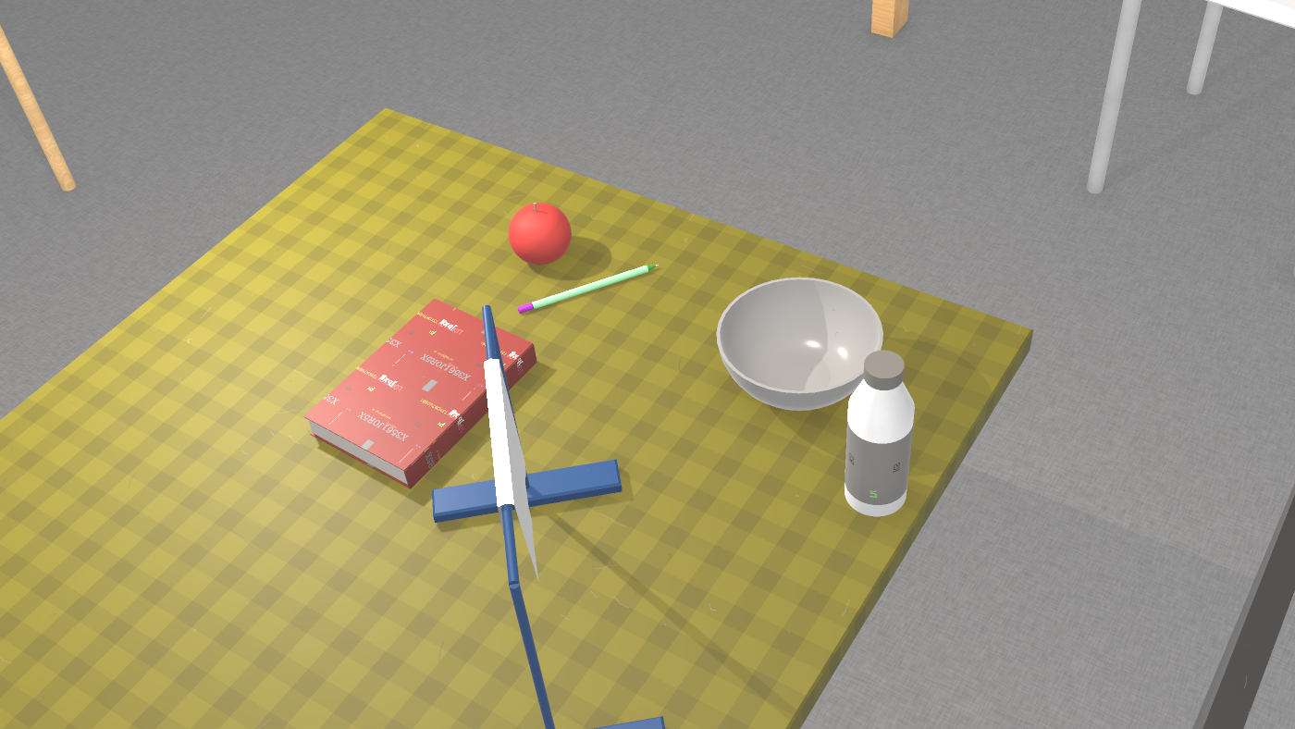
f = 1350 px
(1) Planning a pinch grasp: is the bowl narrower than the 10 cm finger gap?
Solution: No.
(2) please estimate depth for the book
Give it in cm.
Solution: It's roughly 122 cm from the lens.
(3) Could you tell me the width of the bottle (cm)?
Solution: The bottle: about 5 cm.
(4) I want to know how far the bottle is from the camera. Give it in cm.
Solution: The bottle sits about 104 cm away.
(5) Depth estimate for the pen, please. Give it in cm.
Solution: About 132 cm.
